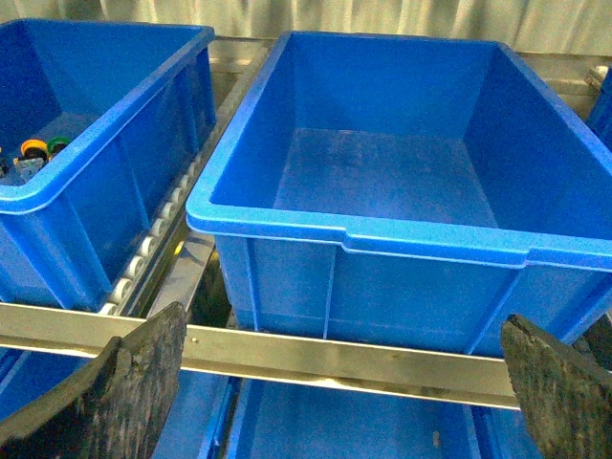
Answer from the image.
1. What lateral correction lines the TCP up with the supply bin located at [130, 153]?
20.8 cm left
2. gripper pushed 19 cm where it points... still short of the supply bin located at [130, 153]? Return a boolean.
true
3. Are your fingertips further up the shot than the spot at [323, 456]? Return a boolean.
true
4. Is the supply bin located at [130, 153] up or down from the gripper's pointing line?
down
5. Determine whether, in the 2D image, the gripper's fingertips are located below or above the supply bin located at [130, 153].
below
